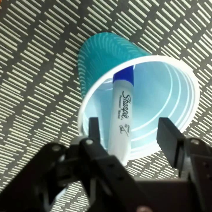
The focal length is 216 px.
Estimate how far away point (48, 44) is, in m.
0.240
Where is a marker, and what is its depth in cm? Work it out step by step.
Position in the image: (122, 111)
Endpoints: (111, 114), (132, 116)
Apparent size = √((132 - 111)² + (116 - 114)²) = 21 px
True size ≈ 1.8 cm
Depth = focal length × true size / apparent size = 216 × 1.8 / 21 = 18.5 cm
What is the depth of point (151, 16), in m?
0.243
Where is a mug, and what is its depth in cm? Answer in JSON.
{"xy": [105, 52], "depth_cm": 18.4}
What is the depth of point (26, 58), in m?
0.244
